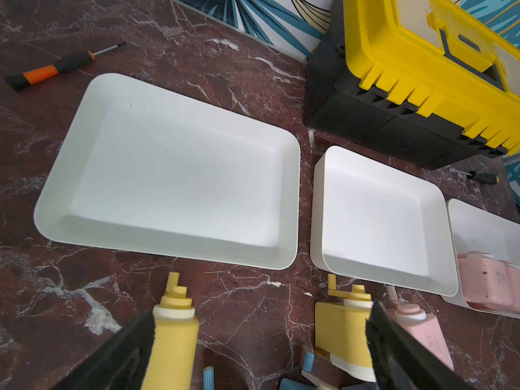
Input: Which direction, right or left, gets the orange-and-black screwdriver near (49, 69) over to the yellow sharpener near (174, 334)?
Options: right | left
Output: right
Input: With the camera as the reference point, is the yellow sharpener near (174, 334) closer or farther than the orange-and-black screwdriver near (49, 69)?
Options: closer | farther
Output: closer
Input: Which vertical direction in the image is the orange-and-black screwdriver near (49, 69) from the yellow sharpener near (174, 334)? Answer up or down.
Options: up | down
Output: up
